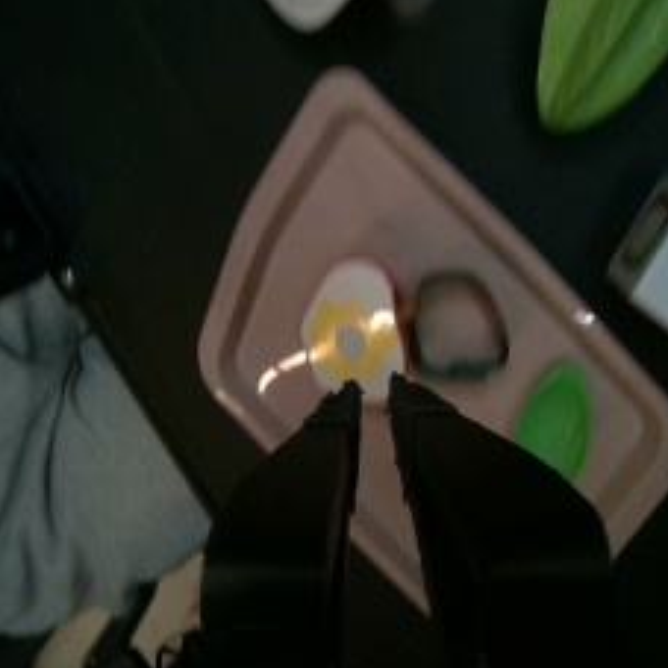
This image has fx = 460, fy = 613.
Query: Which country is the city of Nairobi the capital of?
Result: Nairobi is the capital of Kenya.
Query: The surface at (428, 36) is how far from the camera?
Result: 213mm
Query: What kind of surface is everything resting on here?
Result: Things are resting on a dark, nearly black surface.
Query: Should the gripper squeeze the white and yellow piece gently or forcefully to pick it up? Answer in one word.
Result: Gently
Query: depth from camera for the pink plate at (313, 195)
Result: 241mm
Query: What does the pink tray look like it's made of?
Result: It seems to be made of smooth, slightly shiny plastic.
